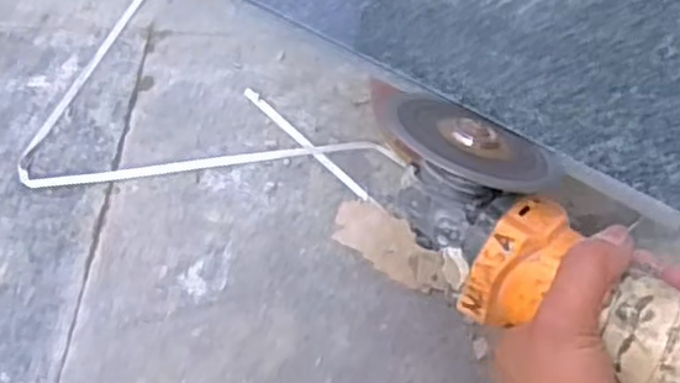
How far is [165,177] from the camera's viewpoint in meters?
0.87

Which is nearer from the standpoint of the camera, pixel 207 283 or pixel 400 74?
pixel 400 74

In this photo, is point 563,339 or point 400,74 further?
point 400,74

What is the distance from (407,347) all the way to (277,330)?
0.410ft

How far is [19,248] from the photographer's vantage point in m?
0.82

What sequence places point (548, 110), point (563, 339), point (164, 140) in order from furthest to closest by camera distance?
point (164, 140)
point (548, 110)
point (563, 339)

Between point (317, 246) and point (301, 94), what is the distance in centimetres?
20.3

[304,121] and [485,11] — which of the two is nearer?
[485,11]

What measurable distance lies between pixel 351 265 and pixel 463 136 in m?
0.39

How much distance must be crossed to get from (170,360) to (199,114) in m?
0.29

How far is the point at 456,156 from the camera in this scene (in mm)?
434

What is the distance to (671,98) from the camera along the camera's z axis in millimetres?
474

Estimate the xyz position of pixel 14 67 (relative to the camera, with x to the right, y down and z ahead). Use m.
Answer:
(-0.401, -0.152, 0.957)

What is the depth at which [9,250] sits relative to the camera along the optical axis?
0.82 metres

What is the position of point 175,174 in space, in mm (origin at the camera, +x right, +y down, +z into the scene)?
(-181, -18, 870)

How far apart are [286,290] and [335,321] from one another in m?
0.06

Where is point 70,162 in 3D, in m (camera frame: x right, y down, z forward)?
(-0.301, -0.032, 0.879)

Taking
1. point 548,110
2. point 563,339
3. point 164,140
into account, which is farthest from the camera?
point 164,140

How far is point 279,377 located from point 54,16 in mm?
561

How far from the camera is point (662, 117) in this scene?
466 mm

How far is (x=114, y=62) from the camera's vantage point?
37.49 inches

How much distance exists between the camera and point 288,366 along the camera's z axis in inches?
29.68

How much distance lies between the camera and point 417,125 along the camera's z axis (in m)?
0.43
